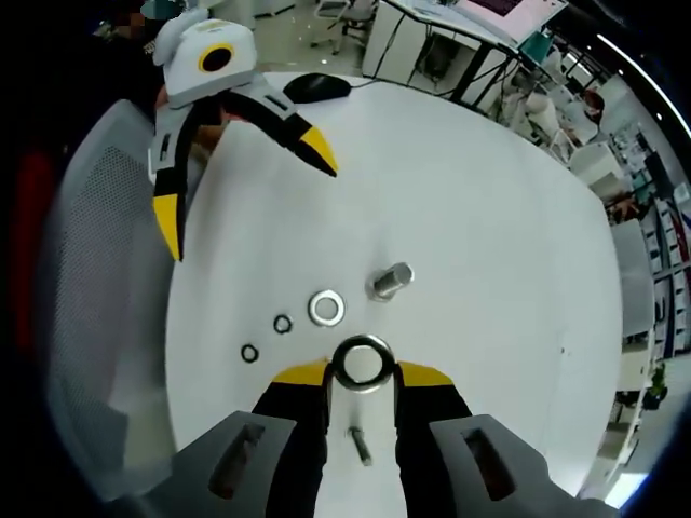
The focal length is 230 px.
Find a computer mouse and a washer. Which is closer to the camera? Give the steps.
Computer mouse: at (306, 89), depth ≈ 26.7 cm
Washer: at (325, 296), depth ≈ 22.4 cm
Compare the depths: 22.4 < 26.7
Closer: washer
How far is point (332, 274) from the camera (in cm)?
23.1
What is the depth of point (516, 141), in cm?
37.0
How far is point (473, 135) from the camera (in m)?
0.335
